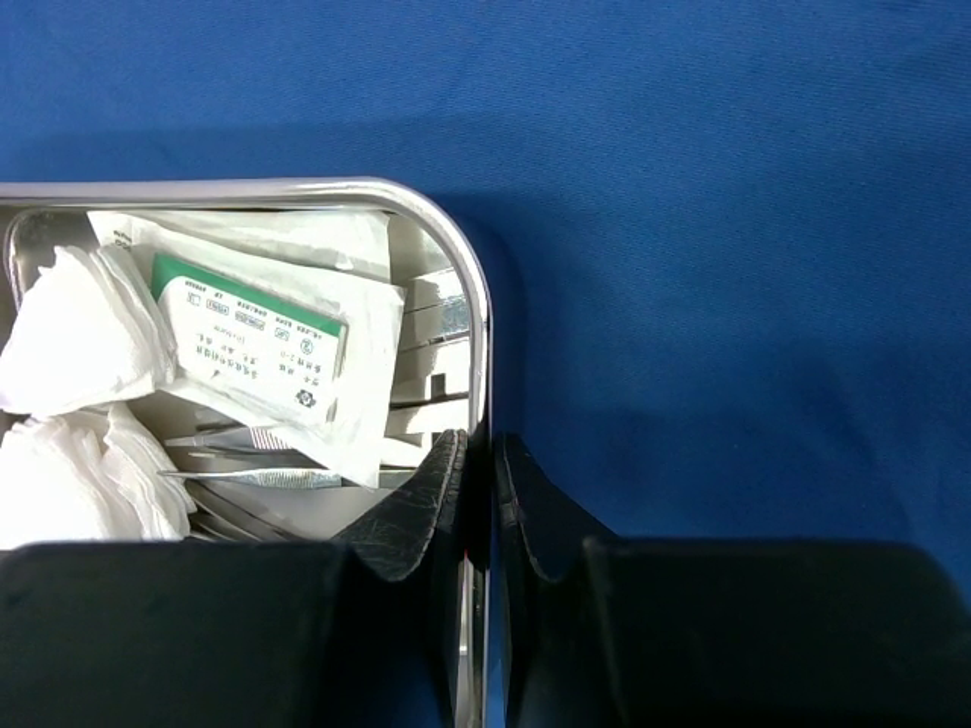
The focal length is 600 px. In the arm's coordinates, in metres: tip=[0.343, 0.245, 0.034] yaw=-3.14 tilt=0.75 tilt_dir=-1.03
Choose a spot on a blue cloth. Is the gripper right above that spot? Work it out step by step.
Blue cloth: pixel (719, 188)
Spot straight below the gripper: (506, 411)
Offset right in the picture ≈ 0.051 m
Offset up in the picture ≈ 0.061 m
Picture right, in the arm's axes = (cos(yaw), sin(yaw)) = (cos(-3.14), sin(-3.14)) = (-1.000, -0.002)
Picture up, in the arm's axes = (-sin(yaw), cos(yaw)) = (0.002, -1.000)
Move = offset right * picture right + offset up * picture up = 0.051 * (-1.000, -0.002) + 0.061 * (0.002, -1.000) = (-0.051, -0.061) m
Goal = tip + move = (0.343, 0.245) + (-0.051, -0.061) = (0.292, 0.184) m
Length of the move = sqrt((-0.051)^2 + (-0.061)^2) = 0.080 m
Lined up (within 0.02 m)? 0.080 >= 0.02, so no
